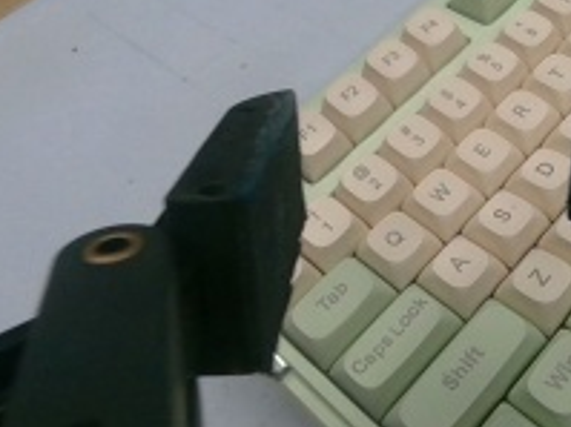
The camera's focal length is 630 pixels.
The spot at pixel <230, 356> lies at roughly 8.7 cm from the camera.
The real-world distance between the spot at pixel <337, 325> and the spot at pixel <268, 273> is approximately 7.6 cm.
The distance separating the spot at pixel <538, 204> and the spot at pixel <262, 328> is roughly 10.6 cm.
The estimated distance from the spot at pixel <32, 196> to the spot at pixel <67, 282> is 22.1 cm.
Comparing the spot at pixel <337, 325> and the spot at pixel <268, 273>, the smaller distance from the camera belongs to the spot at pixel <268, 273>.
